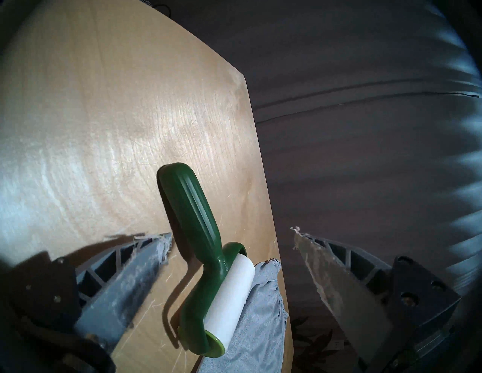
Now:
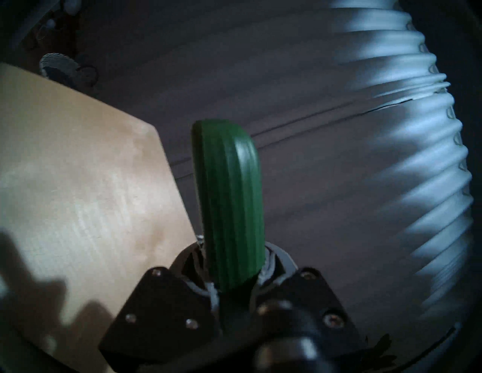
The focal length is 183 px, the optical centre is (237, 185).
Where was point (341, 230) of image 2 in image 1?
[393, 206]
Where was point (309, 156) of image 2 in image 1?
[381, 124]
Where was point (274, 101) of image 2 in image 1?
[354, 58]
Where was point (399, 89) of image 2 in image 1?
[469, 81]
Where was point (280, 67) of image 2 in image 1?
[363, 24]
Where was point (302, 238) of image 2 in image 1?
[352, 206]
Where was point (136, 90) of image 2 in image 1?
[207, 32]
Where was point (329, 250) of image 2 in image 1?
[375, 223]
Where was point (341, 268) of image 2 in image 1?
[381, 243]
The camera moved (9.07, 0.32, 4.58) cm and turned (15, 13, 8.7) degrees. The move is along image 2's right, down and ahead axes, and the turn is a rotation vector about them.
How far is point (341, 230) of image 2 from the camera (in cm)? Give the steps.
Same point in image 1: (393, 206)
Lens distortion: too large to triangulate
Depth by eye ~ 111.4 cm
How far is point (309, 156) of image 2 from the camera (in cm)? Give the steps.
Same point in image 1: (381, 124)
Lens distortion: too large to triangulate
Depth by eye ~ 108.9 cm
